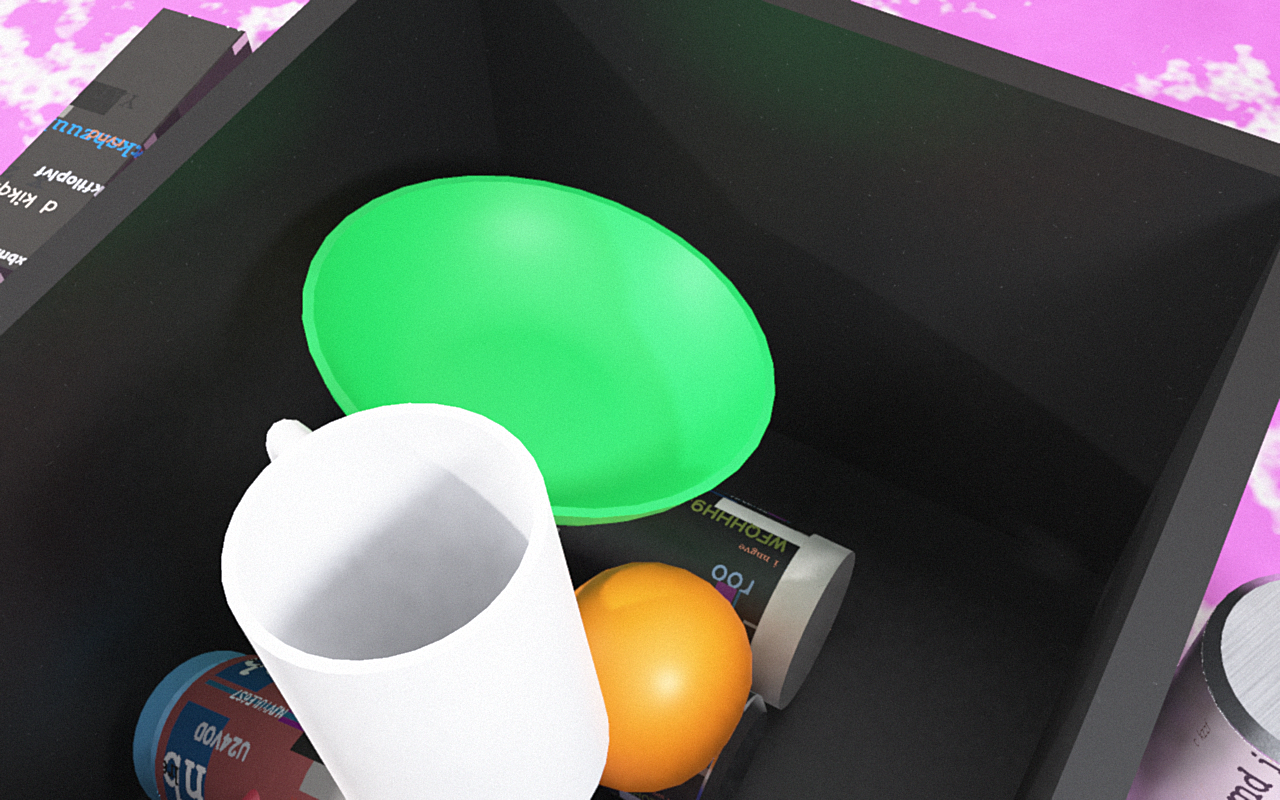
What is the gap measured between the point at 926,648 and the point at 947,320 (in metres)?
0.131

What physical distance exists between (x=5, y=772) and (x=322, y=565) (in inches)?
6.46

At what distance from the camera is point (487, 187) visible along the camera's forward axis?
1.528ft

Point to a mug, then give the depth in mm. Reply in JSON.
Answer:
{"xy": [404, 577], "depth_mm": 373}

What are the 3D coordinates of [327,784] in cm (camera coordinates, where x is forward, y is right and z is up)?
(39.3, -8.7, -10.6)

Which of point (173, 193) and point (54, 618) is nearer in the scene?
point (173, 193)

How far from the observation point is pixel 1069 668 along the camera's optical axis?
1.759 ft

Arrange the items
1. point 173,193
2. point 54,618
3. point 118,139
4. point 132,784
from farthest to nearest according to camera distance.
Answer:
1. point 118,139
2. point 132,784
3. point 54,618
4. point 173,193

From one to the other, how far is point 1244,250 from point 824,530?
0.705 feet

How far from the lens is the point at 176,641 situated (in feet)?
1.619

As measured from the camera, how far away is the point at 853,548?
22.39 inches

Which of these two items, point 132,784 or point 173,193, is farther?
point 132,784

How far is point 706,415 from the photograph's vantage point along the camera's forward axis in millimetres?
445

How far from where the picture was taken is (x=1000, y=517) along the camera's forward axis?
565 mm

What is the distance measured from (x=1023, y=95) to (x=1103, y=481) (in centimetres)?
16.9

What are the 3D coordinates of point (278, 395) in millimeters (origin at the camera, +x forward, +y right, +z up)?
(488, -124, 2)

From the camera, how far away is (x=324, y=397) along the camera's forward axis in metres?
0.516

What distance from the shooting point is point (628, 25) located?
47.1 cm
